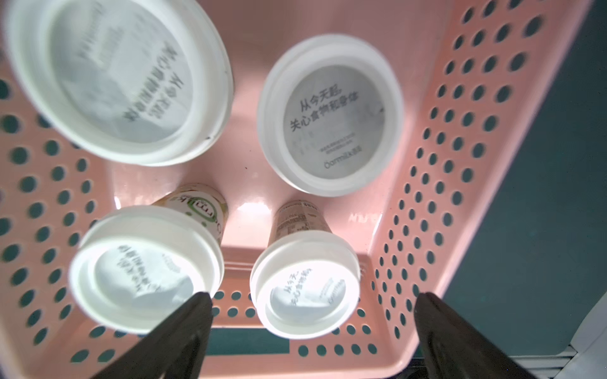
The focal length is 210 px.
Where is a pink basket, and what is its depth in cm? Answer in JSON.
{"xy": [477, 54], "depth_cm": 14.0}
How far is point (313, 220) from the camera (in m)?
0.163
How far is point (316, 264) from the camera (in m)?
0.120
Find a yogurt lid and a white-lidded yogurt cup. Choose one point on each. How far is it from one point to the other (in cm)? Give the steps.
Yogurt lid: pixel (148, 258), depth ≈ 11.7 cm
White-lidded yogurt cup: pixel (304, 282), depth ≈ 12.7 cm
Gap across the image ≈ 8.7 cm
Depth gap = 12.7 - 11.7 = 1.0 cm
Straight-line distance = √(gap across the image² + depth gap²) = √(8.7² + 1.0²) = 8.8 cm
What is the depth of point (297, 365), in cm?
16.1
